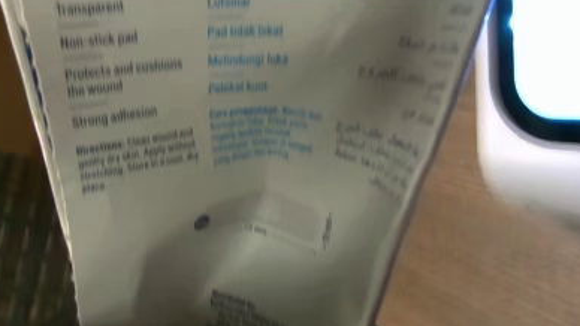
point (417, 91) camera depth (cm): 7.4
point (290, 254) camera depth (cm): 8.5
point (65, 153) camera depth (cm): 7.0
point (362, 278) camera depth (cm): 8.2
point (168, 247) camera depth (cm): 8.2
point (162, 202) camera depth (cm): 7.9
